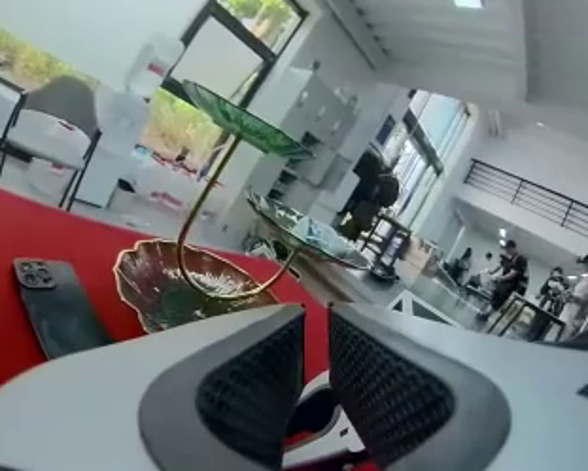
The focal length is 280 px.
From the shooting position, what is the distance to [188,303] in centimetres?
39.8

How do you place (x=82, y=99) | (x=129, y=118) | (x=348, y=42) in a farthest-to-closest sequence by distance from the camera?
(x=348, y=42), (x=129, y=118), (x=82, y=99)

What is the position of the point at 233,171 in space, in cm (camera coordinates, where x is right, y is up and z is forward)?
(-59.5, 60.7, 271.0)

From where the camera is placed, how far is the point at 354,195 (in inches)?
144.93

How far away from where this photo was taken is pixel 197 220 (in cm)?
270.5

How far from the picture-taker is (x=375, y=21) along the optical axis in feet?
8.40

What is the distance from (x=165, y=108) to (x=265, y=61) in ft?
3.91

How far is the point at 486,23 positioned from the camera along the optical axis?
1.68m

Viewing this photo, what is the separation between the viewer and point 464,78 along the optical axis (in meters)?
2.48

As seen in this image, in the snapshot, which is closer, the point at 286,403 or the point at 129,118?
the point at 286,403

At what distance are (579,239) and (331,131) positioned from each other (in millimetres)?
4533

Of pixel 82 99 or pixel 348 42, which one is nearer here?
pixel 82 99

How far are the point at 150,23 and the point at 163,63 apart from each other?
28.30 inches

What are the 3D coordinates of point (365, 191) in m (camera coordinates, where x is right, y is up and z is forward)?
(0.947, 0.555, 3.672)

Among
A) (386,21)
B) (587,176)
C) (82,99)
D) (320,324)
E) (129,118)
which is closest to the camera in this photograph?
(320,324)

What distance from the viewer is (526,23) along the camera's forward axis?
1275 millimetres

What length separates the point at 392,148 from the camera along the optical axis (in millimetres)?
4400

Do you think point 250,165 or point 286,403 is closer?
point 286,403

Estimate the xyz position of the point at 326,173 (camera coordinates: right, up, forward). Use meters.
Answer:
(0.324, 0.628, 2.845)

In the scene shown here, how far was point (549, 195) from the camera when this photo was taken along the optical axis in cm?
386.4

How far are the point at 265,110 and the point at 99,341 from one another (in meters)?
2.68

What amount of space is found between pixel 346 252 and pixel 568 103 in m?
3.07

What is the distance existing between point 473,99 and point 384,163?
1.48 m
